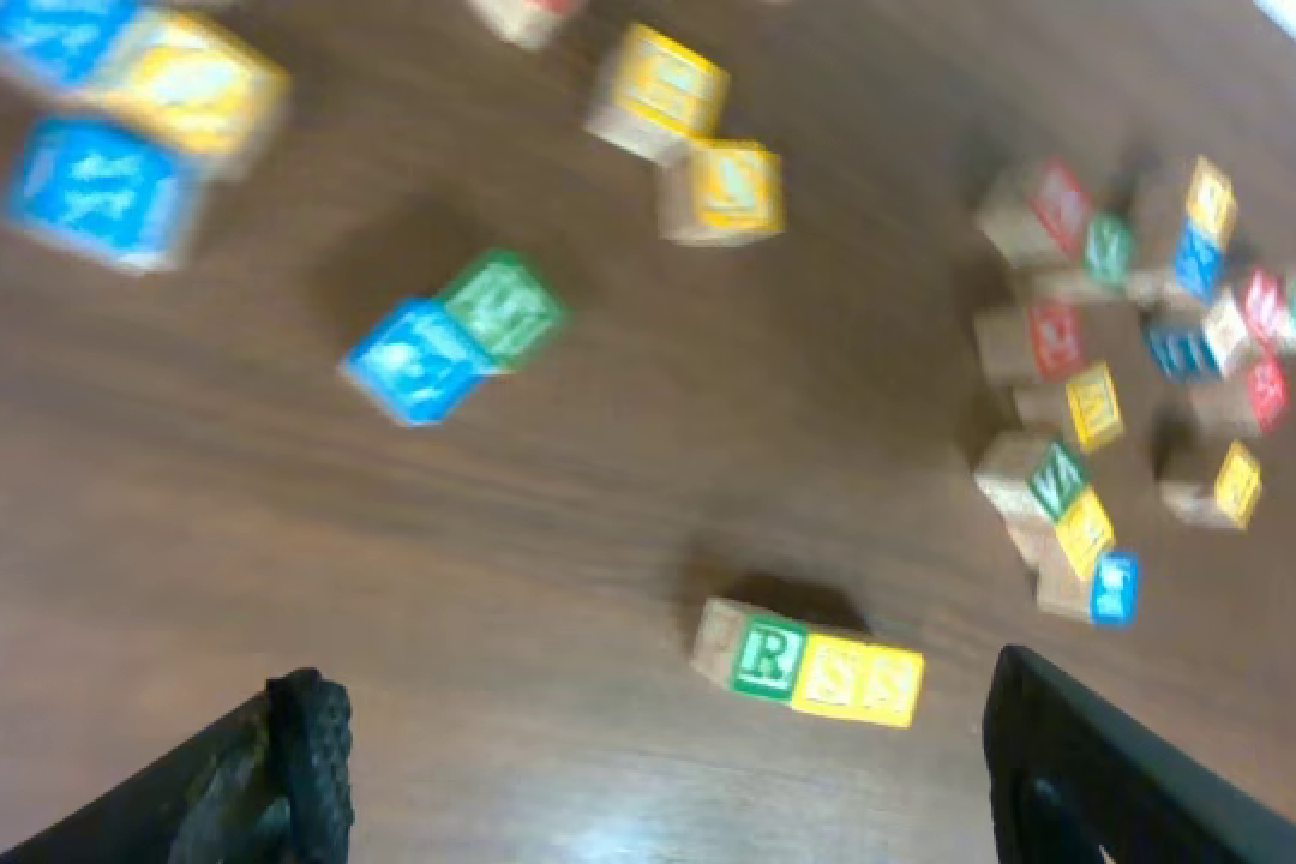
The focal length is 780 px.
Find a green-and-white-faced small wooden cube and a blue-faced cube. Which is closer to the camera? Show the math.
Green-and-white-faced small wooden cube: pixel (502, 303), depth ≈ 25.2 cm
Blue-faced cube: pixel (106, 188), depth ≈ 21.1 cm
Depths: 21.1 < 25.2
Closer to the camera: blue-faced cube
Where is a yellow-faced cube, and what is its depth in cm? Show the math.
Location: (188, 85)
Edge pixels: (121, 46), (271, 126)
Apparent size = sqrt((271 - 121)^2 + (126 - 46)^2) = 170 px
Physical size ≈ 4.7 cm
Depth = focal length * physical size / apparent size = 780 * 4.7 / 170 = 21.6 cm
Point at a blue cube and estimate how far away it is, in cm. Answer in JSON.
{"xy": [49, 39], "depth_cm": 20.3}
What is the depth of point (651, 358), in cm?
30.8
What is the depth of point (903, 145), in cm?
35.6
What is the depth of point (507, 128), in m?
0.28
